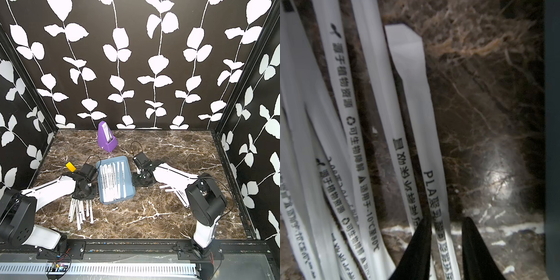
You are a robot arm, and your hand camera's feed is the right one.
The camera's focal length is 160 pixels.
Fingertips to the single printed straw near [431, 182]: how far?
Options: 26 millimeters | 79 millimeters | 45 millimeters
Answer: 26 millimeters
